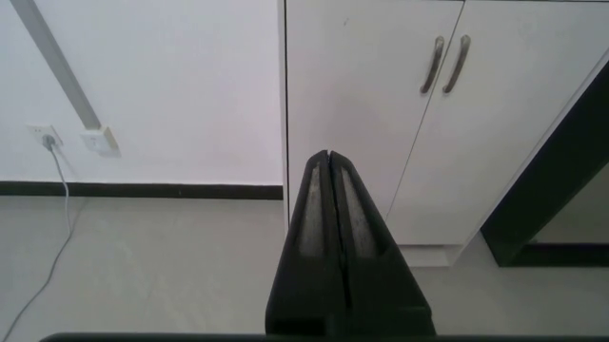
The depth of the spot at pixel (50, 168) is 100.6 cm.
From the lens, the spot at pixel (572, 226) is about 82.4 cm away.
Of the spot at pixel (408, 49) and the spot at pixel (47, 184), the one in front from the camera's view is the spot at pixel (408, 49).
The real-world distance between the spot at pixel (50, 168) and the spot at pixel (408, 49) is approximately 112.9 cm.
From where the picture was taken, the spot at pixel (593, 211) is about 77.6 cm away.
